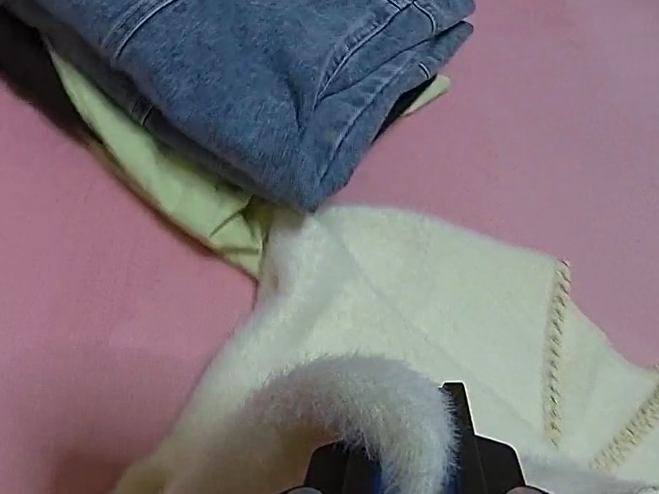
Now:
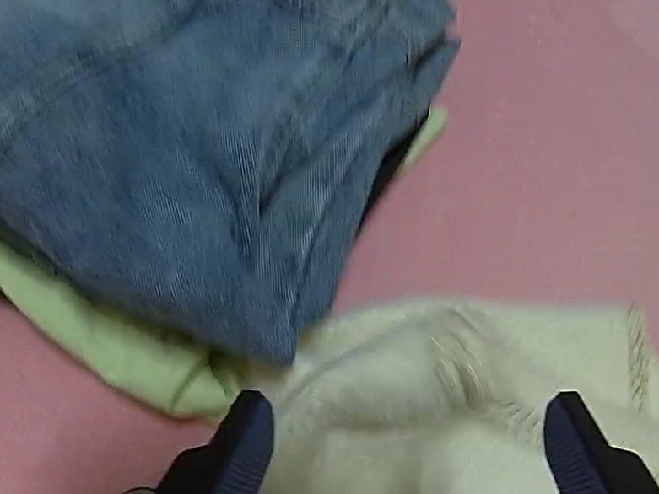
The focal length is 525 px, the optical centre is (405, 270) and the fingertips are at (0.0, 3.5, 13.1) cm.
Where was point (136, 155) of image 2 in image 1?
[233, 53]
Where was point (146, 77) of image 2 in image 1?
[242, 1]
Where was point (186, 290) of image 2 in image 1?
[260, 147]
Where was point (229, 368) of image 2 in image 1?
[256, 218]
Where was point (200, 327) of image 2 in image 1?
[261, 174]
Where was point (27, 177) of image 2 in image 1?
[159, 47]
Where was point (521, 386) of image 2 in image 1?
[459, 290]
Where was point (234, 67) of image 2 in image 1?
[307, 8]
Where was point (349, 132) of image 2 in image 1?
[380, 74]
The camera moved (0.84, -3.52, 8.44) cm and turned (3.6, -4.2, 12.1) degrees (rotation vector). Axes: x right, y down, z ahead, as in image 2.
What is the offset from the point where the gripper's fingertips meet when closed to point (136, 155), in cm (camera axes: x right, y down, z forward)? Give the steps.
In image 1: (233, 53)
Lens distortion: large, but it mostly cancels out here
With the camera's turn undone = (233, 53) rotated by (-3.6, 4.2, -12.1) degrees = (241, 130)
Shift in x = 241 - 136 = 105 px
Pixels from centre = 241 - 405 = -164 px
Depth = (focal length * move right - pixels from centre * move ahead) / shift = (525 * 0.84 - (-164) * 8.44) / 105 = (441 - (-1384.16)) / 105 = 1825.16 / 105 = 17.4 cm
Right of the camera: about -10.1 cm
Down from the camera: about -4.3 cm
Offset = (right, down, depth) - fingertips = (-10.1, -4.3, 17.4) - (0.0, 3.5, 13.1) = (-10.1, -7.8, 4.3) cm
If I closed now, would that point be between the fingertips? no
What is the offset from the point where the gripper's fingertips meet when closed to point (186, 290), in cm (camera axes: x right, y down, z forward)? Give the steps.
In image 1: (260, 147)
Lens distortion: large, but it mostly cancels out here
With the camera's turn undone = (260, 147) rotated by (-3.6, 4.2, -12.1) degrees = (283, 211)
Shift in x = 283 - 186 = 97 px
Pixels from centre = 283 - 405 = -122 px
Depth = (focal length * move right - pixels from centre * move ahead) / shift = (525 * 0.84 - (-122) * 8.44) / 97 = (441 - (-1029.68)) / 97 = 1470.68 / 97 = 15.2 cm
Right of the camera: about -6.7 cm
Down from the camera: about 0.6 cm
Offset = (right, down, depth) - fingertips = (-6.7, 0.6, 15.2) - (0.0, 3.5, 13.1) = (-6.7, -2.9, 2.1) cm
If I closed now, would that point be between the fingertips? no
